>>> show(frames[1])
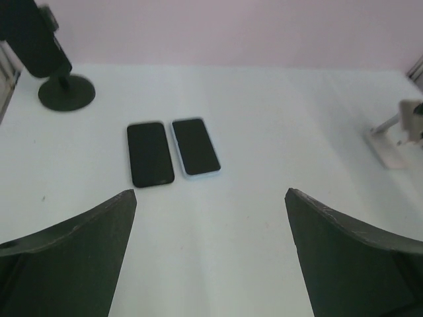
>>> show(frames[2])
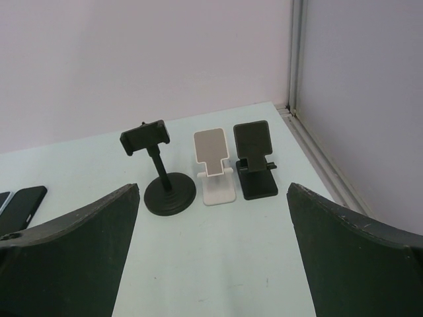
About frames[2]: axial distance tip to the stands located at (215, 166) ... 221 millimeters
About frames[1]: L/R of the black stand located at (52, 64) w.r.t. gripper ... left
